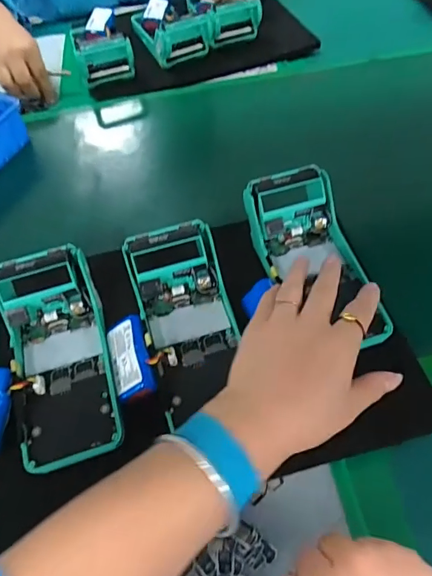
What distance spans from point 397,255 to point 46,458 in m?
0.776

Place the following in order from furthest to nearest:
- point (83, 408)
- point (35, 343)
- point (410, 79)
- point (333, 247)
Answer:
point (410, 79) > point (333, 247) > point (35, 343) > point (83, 408)

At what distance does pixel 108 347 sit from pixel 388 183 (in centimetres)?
72.1

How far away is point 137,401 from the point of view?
34.0cm

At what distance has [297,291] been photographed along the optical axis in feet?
1.087

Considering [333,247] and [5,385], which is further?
[333,247]

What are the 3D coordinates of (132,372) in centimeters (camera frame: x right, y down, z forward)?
(-6.6, 6.7, 34.5)

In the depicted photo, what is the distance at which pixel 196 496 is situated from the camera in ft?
0.766

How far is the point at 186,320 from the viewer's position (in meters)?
0.387

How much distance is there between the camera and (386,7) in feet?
2.600

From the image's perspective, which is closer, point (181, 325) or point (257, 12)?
point (181, 325)

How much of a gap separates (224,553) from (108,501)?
138 millimetres

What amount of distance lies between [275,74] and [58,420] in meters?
0.581

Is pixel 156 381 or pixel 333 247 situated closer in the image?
pixel 156 381

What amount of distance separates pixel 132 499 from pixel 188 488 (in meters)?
0.030

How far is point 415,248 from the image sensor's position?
87.3 cm

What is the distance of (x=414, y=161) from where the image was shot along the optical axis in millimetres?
849

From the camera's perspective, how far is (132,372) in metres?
0.344

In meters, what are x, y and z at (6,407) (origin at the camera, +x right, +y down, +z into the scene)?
(-0.164, 0.094, 0.342)

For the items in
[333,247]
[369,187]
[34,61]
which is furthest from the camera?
[369,187]

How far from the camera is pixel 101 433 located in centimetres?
32.8

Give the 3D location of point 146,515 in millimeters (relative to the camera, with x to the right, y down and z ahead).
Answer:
(-35, 114, 220)

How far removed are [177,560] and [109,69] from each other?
2.096ft
